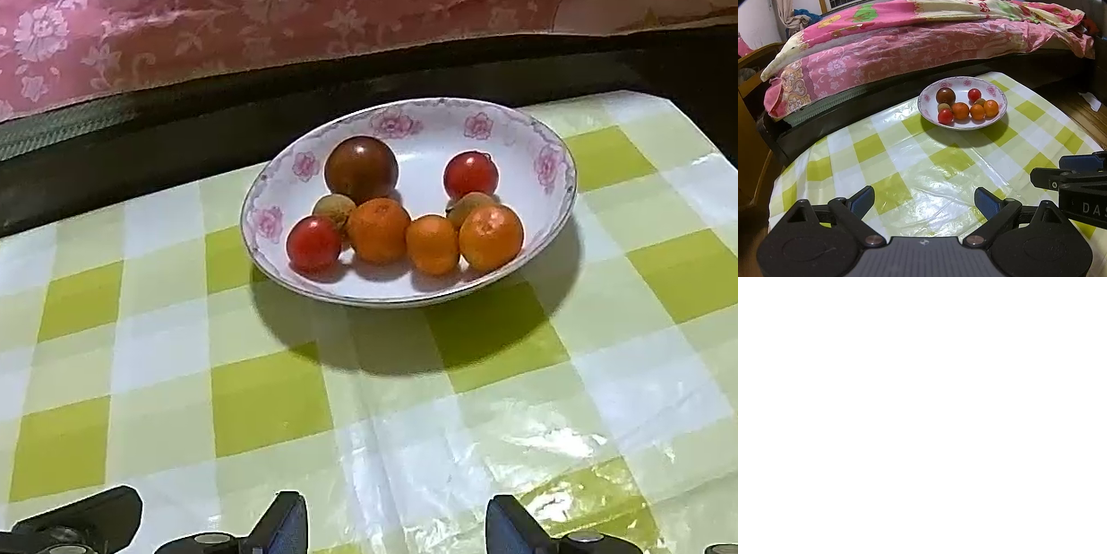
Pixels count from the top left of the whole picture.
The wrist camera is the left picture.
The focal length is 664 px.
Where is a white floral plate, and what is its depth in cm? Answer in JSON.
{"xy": [541, 165], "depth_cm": 36.0}
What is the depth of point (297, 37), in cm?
39.5
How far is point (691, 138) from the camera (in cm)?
38.8
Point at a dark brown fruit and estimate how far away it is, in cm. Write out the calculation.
Pixel: (361, 168)
Edges: (324, 178), (395, 160)
Size in the image = √((395 − 324)² + (178 − 160)²) = 73 px
True size ≈ 4.2 cm
Distance = focal length × true size ÷ size in the image = 664 × 4.2 ÷ 73 = 38.2 cm
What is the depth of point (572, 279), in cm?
32.8
